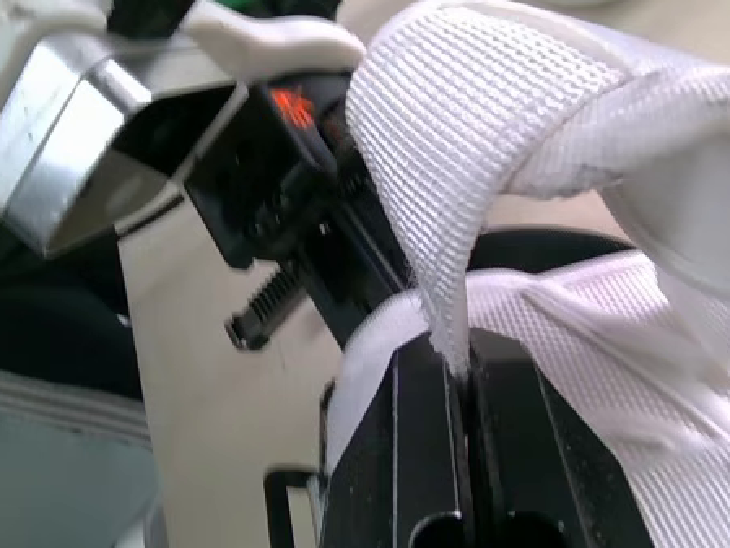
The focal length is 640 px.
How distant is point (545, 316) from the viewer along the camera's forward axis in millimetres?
114

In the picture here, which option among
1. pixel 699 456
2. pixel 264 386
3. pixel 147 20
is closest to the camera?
pixel 699 456

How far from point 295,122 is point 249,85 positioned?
0.60 inches

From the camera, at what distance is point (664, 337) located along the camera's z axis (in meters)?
0.102

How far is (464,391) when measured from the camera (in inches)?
3.25

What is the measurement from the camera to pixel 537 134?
68mm

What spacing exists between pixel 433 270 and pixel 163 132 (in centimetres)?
8.2

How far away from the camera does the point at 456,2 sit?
83 millimetres

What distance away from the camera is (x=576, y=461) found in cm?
6.6

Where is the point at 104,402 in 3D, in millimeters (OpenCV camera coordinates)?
(-310, 154, 774)

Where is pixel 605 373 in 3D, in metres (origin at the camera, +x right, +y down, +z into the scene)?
(0.039, 0.016, 0.100)

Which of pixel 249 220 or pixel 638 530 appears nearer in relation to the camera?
pixel 638 530

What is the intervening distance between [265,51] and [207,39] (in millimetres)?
22

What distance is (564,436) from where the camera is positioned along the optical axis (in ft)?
0.227

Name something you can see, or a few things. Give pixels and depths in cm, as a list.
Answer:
- white strap [612,124]: 6.5 cm

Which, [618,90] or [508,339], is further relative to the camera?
[508,339]

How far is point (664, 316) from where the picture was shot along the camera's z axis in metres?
0.108

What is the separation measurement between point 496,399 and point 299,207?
0.091 meters
